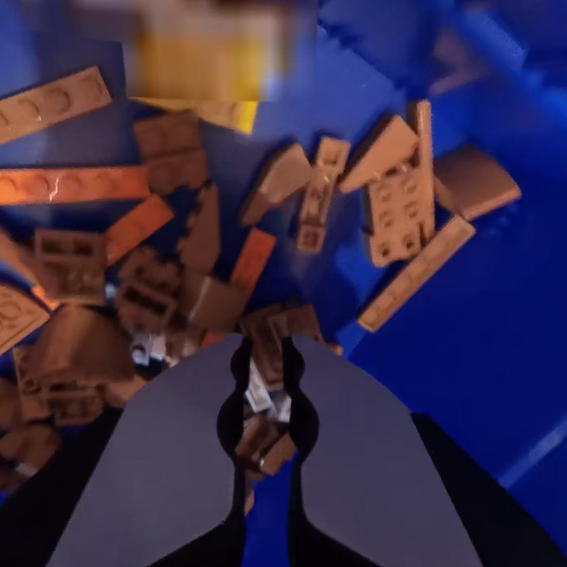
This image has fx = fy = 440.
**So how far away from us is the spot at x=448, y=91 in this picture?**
11.9cm

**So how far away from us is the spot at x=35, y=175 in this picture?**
12.1cm

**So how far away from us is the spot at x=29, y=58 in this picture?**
11.6cm

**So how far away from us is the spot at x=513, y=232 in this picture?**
13.4cm

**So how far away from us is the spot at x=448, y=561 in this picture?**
6.0cm

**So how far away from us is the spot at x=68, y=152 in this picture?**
12.5cm

